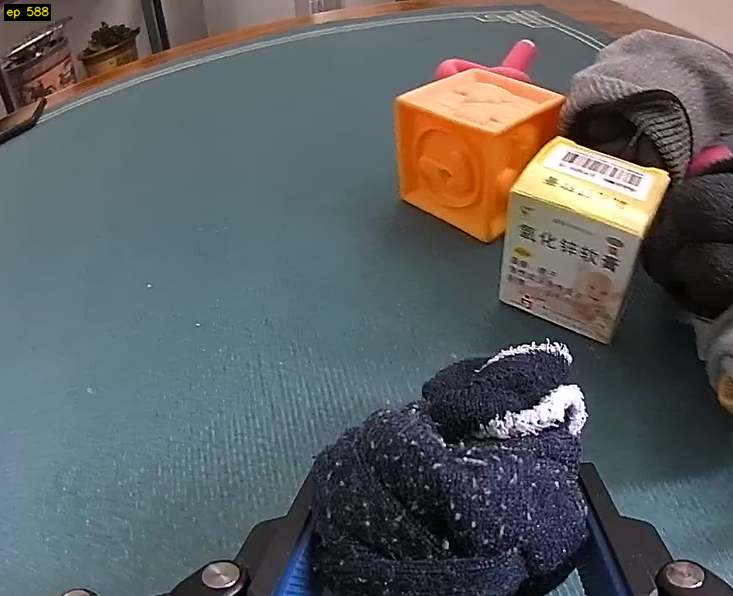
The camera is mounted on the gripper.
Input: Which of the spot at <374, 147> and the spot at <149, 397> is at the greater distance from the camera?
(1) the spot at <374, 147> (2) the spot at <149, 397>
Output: 1
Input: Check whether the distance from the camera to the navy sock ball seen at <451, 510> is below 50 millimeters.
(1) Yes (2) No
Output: 2
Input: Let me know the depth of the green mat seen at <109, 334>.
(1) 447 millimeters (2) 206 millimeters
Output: 2
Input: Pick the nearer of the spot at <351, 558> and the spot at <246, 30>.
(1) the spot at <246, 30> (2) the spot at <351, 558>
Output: 2
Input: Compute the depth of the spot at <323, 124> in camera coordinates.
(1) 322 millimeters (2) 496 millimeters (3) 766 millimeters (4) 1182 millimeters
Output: 1
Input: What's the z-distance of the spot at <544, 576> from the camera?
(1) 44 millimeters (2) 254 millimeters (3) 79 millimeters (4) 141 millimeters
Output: 3
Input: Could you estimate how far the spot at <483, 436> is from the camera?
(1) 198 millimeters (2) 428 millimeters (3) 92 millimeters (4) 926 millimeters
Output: 3
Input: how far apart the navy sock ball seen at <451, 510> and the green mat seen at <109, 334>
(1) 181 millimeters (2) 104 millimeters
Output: 1
